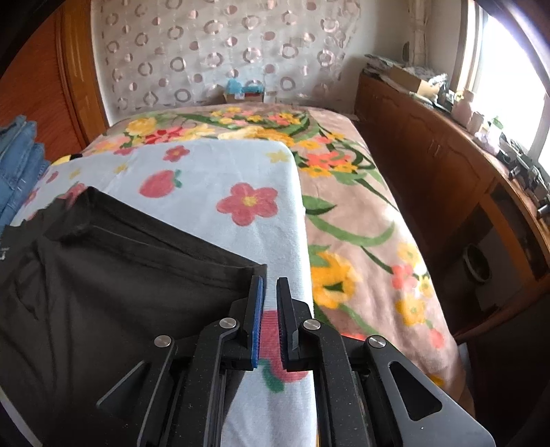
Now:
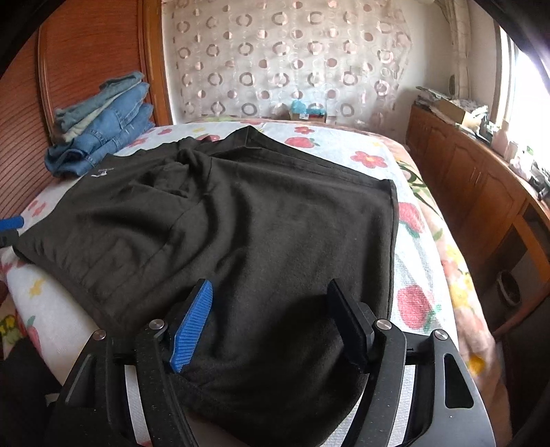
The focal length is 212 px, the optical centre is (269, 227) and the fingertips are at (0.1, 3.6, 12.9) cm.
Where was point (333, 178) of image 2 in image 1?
[166, 274]
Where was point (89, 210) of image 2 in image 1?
out of view
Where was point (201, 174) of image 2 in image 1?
[45, 280]
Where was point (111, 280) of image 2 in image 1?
out of view
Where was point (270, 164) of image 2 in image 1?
[102, 253]
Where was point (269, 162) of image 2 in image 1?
[102, 249]
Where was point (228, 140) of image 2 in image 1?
[72, 212]
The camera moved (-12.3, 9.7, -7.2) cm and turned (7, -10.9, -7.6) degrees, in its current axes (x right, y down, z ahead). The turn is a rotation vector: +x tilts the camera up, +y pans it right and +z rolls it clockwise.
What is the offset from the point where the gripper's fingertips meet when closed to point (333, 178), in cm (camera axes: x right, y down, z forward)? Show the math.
Match in image 1: (166, 274)
Lens distortion: too large to triangulate
Depth ≈ 21.8 cm
Right of the camera ≈ 7.0 cm
Down from the camera ≈ -5.3 cm
From the fingertips = (right, down, depth) - fingertips = (7.0, -5.3, 21.8) - (0.1, 3.6, 12.9) = (6.9, -8.9, 8.9) cm
Would closing now pinch that exact spot? no
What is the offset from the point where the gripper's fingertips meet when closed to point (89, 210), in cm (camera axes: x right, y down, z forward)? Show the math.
Match in image 1: out of view, so can't triangulate
Depth ≈ 17.4 cm
Right of the camera ≈ -20.2 cm
Down from the camera ≈ -2.0 cm
From the fingertips = (right, down, depth) - fingertips = (-20.2, -2.0, 17.4) - (0.1, 3.6, 12.9) = (-20.3, -5.6, 4.5) cm
Would closing now pinch that exact spot? no
